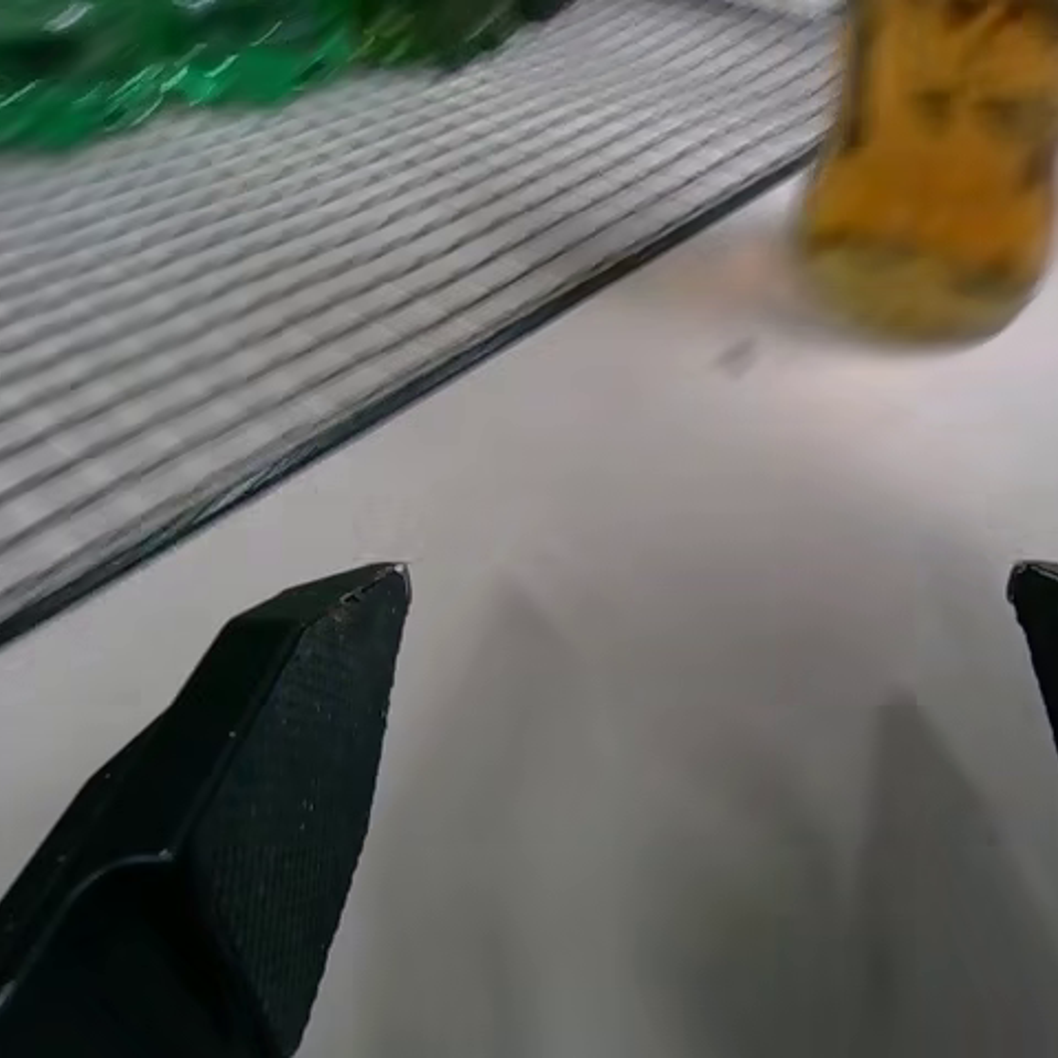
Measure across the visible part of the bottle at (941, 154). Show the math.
Physical size: about 4.5 cm
Edge pixels: (832, 128), (1057, 182)
Size in the image = sqrt((1057 - 832)^2 + (182 - 128)^2) = 231 px
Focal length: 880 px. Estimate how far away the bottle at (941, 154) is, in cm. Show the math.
Distance = focal length * physical size / size in the image = 880 * 4.5 / 231 = 17.1 cm
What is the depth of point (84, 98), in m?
0.26
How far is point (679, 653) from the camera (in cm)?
12.5
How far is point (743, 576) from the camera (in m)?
0.14
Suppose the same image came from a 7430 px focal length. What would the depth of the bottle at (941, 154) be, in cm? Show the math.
Distance = focal length * physical size / size in the image = 7430 * 4.5 / 231 = 144.7 cm
